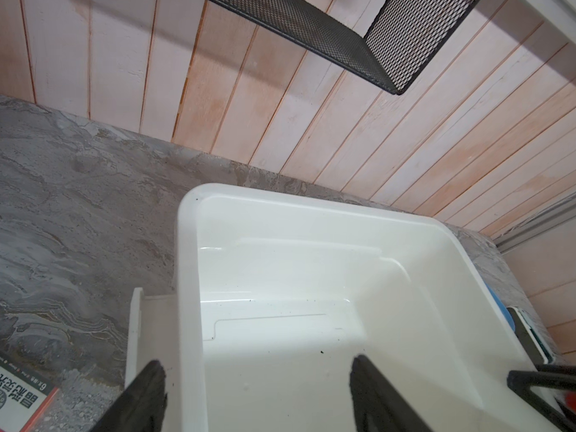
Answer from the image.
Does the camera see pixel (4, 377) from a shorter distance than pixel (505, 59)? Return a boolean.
True
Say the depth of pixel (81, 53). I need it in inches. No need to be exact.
Roughly 13 inches.
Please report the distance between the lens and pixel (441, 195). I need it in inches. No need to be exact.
Roughly 27 inches.
